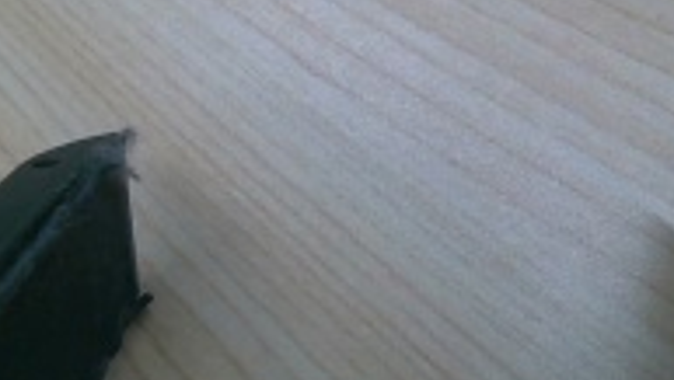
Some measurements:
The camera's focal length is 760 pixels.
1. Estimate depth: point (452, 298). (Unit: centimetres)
12.6 cm.
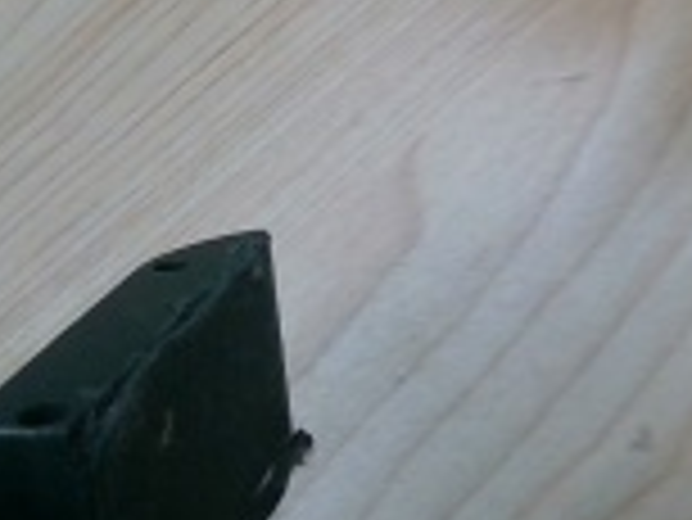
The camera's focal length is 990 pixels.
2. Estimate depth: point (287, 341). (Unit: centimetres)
16.0 cm.
